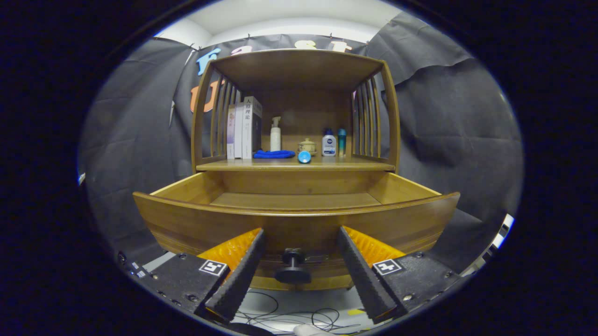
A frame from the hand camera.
Q1. Estimate how far from the lens the white pump bottle located at [275, 135] is.
A1. 60.1 cm.

Q2. Of the slim teal bottle located at [342, 140] and the wooden cabinet located at [296, 74], which one is farther from the camera?
A2. The slim teal bottle.

Q3. If you measured from the camera, would the blue cloth located at [274, 154] or the drawer located at [299, 219] be closer?
A3. The drawer.

Q4. Guess how far the small lidded pot located at [307, 145] is from the lens.
A4. 58.7 cm.

Q5. What distance is there between the small lidded pot located at [307, 145] and the drawer located at [299, 219]?
A5. 48.3 cm.

Q6. Who's farther from the camera here, the spot at pixel [399, 192] or the spot at pixel [299, 228]?
A6. The spot at pixel [399, 192].

Q7. depth from camera for the spot at pixel [290, 106]
A7. 62.3 cm.

Q8. What distance is there between the spot at pixel [359, 166] and the slim teal bottle located at [342, 140]?
A8. 33.4 cm.

